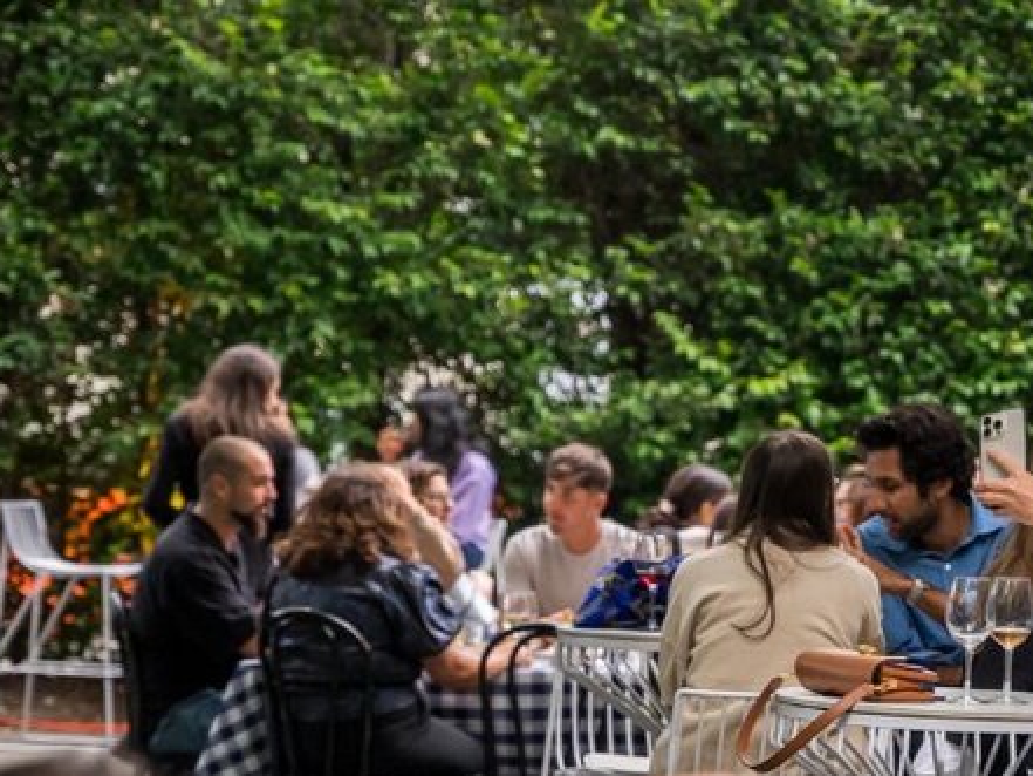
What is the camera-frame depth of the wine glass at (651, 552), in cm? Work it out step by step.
Opposite edges: (666, 528), (648, 625)
Real size parallel to the image plane ≈ 29.8 cm
Size in pixels = sqrt((666 - 648)^2 + (625 - 528)^2) = 99 px
Focal length ≈ 3230 px
Distance = focal length * real size / size in pixels = 3230 * 29.8 / 99 = 972.3 cm
